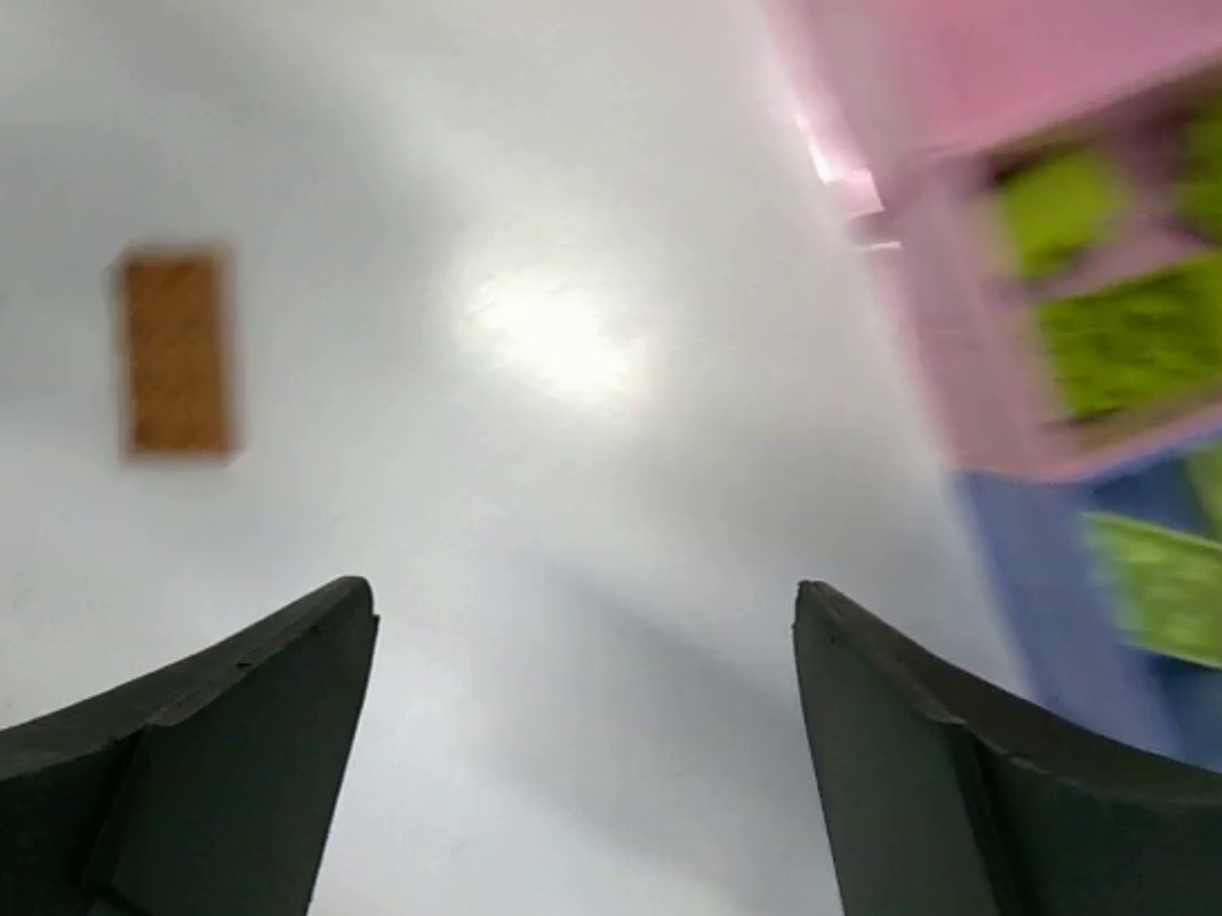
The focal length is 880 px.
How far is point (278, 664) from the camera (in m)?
0.107
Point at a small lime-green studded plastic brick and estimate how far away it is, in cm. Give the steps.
Position in the image: (1187, 593)
Endpoints: (1152, 652), (1183, 533)
Size in pixels = √((1183 − 1152)² + (652 − 533)²) = 123 px
Physical size ≈ 3.3 cm
Distance = focal length × physical size / size in pixels = 880 × 3.3 / 123 = 23.6 cm
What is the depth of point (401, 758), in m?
0.276
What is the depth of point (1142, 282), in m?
0.225
